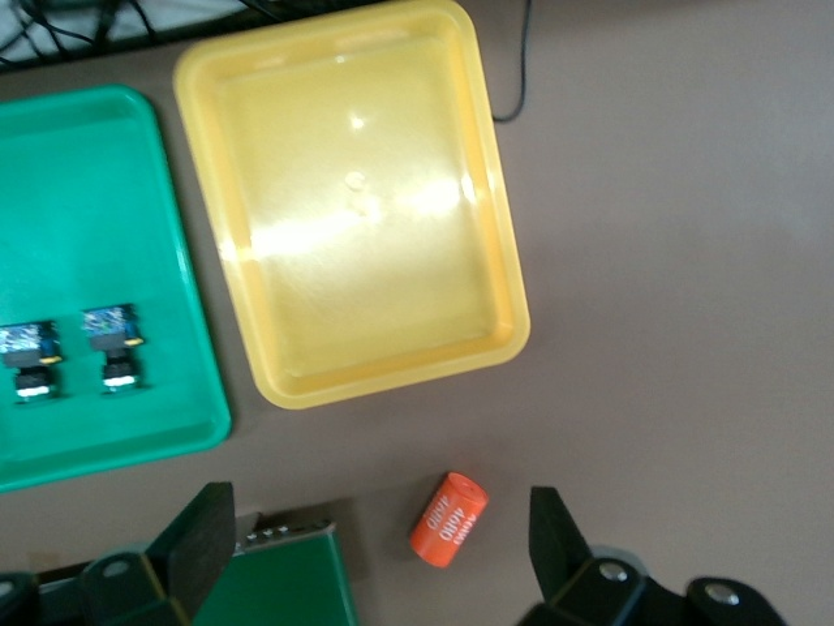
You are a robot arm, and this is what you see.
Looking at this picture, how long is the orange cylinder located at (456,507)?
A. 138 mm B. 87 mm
B
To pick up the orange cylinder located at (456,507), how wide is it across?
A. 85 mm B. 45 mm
B
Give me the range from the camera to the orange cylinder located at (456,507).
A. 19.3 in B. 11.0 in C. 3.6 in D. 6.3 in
A
